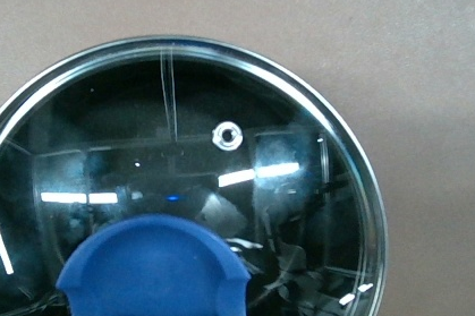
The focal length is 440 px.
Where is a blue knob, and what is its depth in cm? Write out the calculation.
Pixel: (158, 306)
Opposite edges: (70, 315), (246, 309)
Span in the image = √((246 - 70)² + (315 - 309)²) = 176 px
Physical span ≈ 5.2 cm
Depth = focal length × physical span / span in the image = 440 × 5.2 / 176 = 13.0 cm
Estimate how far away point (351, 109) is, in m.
0.25
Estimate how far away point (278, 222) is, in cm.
17.4
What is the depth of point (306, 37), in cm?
24.4
